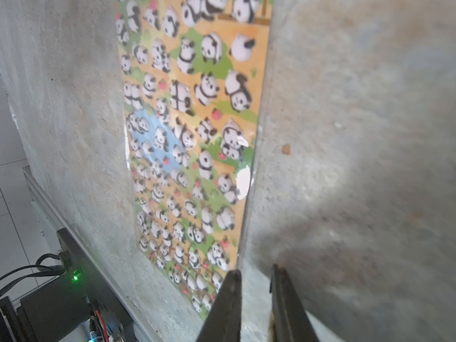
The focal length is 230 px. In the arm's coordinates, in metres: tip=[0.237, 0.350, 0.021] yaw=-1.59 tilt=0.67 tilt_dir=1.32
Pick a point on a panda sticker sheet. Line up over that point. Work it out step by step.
Panda sticker sheet: at (191, 98)
Where the gripper would land: (265, 269)
Error right in the image ≈ -0.038 m
Error up in the image ≈ 0.064 m
Image right, in the arm's axes = (cos(yaw), sin(yaw)) = (cos(-1.59), sin(-1.59)) = (-0.019, -1.000)
Image up, in the arm's axes = (-sin(yaw), cos(yaw)) = (1.000, -0.019)
Move = error right * image right + error up * image up = -0.038 * (-0.019, -1.000) + 0.064 * (1.000, -0.019) = (0.065, 0.037) m
New position = tip + move = (0.237, 0.350) + (0.065, 0.037) = (0.302, 0.387) m
Distance to move = sqrt(0.065^2 + 0.037^2) = 0.075 m
Already lined up (within 0.02 m)? 0.075 >= 0.02, so no
